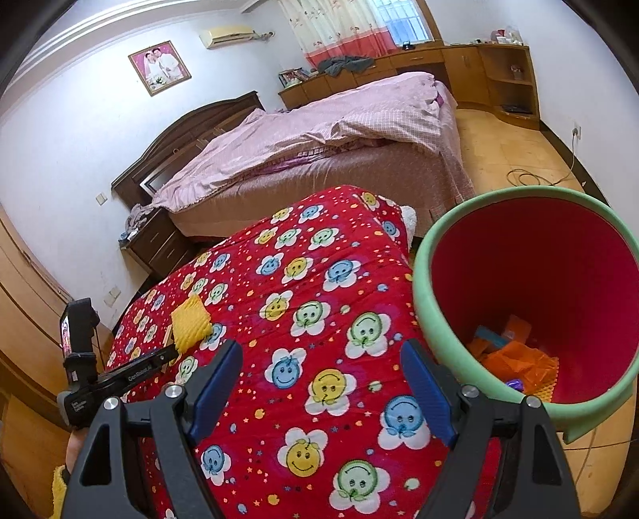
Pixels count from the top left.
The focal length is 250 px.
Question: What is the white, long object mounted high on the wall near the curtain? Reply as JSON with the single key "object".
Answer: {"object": "air conditioner"}

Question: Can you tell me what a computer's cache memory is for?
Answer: It keeps frequently used data close to the processor so it can be accessed faster.

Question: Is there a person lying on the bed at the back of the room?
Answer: No, nobody is lying on that bed.

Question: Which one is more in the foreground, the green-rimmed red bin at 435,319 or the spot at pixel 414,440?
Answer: The spot at pixel 414,440.

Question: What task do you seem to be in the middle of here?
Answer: Tidying items into a bin

